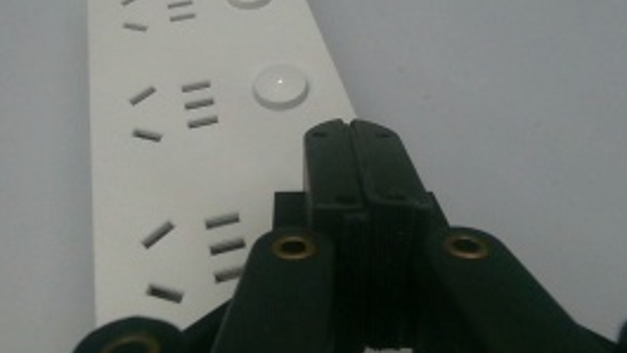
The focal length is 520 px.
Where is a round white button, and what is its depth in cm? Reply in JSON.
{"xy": [282, 84], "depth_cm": 13.9}
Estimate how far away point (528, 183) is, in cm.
15.9
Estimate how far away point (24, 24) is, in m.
0.20
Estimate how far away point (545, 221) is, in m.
0.15
